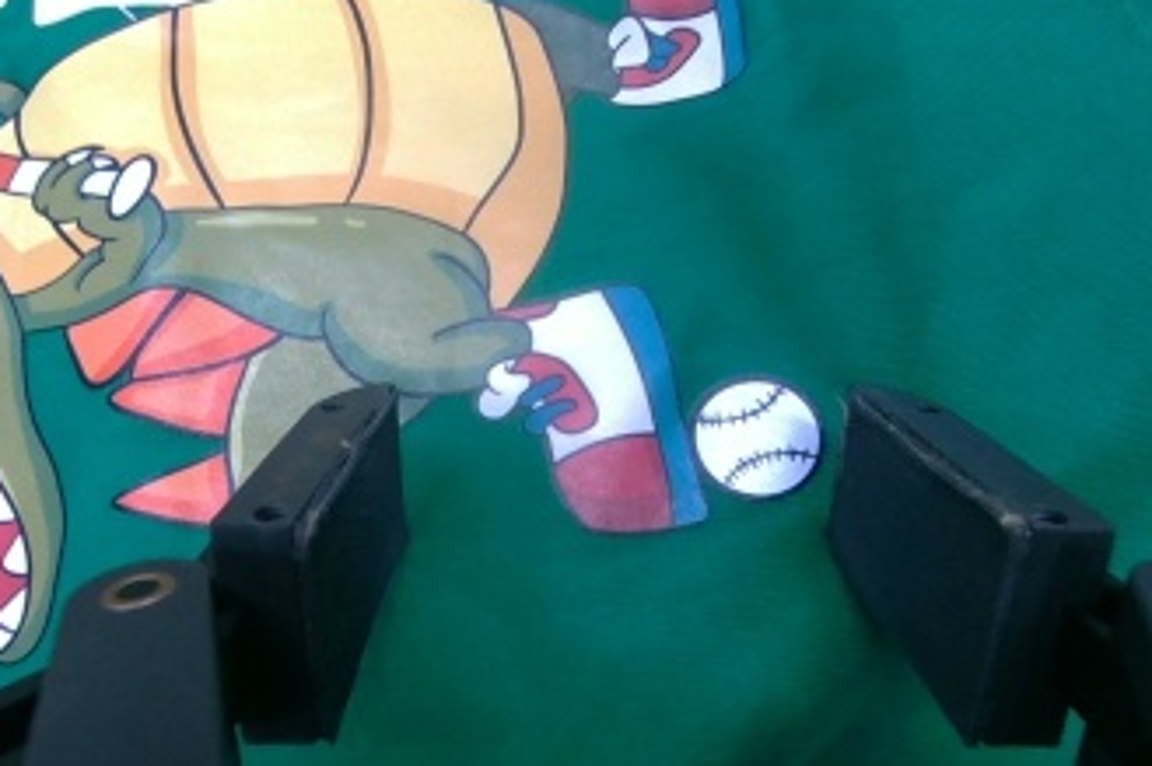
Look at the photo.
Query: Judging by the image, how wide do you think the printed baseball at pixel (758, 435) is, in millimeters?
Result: 19 millimeters
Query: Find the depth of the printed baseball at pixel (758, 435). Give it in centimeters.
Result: 11.3 centimeters
